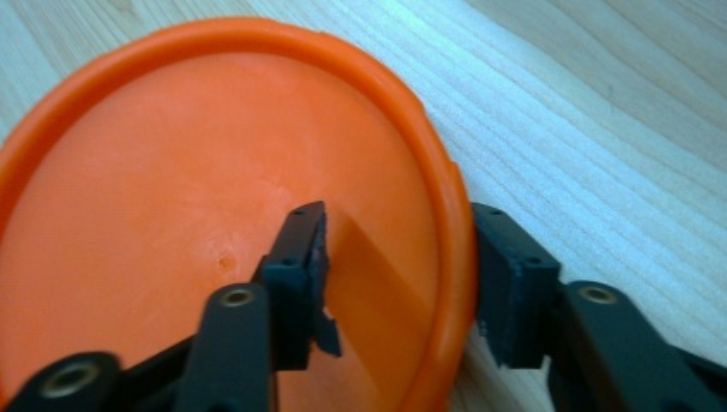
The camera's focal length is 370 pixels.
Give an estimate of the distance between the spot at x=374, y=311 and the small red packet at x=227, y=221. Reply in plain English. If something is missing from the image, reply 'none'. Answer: none
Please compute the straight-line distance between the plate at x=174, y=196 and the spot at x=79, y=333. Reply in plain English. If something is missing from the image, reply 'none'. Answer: distance from the plate at x=174, y=196 to the spot at x=79, y=333 is roughly 4.4 cm
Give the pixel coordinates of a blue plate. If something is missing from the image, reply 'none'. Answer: none
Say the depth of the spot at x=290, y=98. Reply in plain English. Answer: The camera sees the spot at x=290, y=98 at a depth of 11.3 cm.
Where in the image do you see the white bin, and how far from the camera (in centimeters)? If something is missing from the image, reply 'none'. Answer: none
